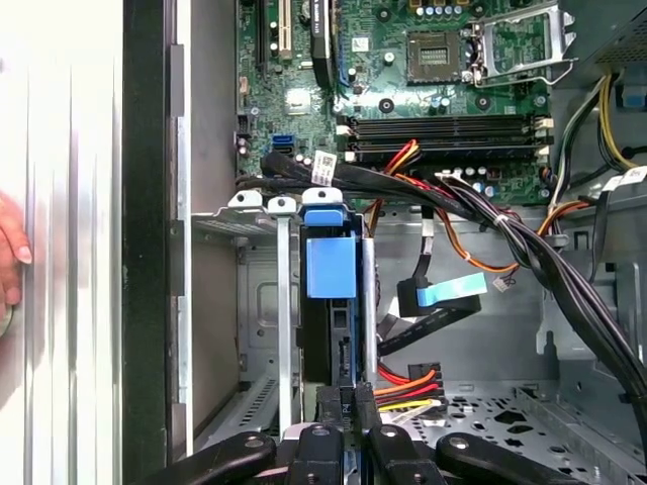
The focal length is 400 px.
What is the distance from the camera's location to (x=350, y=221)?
0.597 feet

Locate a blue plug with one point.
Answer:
(445, 297)

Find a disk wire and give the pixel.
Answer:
[408, 389]

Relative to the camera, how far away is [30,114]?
352 millimetres

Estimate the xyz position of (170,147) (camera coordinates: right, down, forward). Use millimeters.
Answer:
(-63, -42, 167)

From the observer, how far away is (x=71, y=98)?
35.1 centimetres

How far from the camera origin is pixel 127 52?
0.165 m

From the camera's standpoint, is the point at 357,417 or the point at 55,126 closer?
the point at 357,417

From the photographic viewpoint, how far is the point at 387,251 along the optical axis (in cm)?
32.6

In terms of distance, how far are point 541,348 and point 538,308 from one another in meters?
0.067

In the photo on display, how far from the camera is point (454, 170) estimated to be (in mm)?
298

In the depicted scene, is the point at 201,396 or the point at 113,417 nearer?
the point at 201,396

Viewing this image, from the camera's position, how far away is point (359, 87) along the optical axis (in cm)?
31.5

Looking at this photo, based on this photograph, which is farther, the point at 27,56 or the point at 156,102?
the point at 27,56

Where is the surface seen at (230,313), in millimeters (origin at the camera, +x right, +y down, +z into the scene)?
(-69, 51, 306)

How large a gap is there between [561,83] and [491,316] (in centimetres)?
18.9

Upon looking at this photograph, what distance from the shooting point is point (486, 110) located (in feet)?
1.015

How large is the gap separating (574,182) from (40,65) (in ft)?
1.517

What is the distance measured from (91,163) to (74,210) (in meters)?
0.044
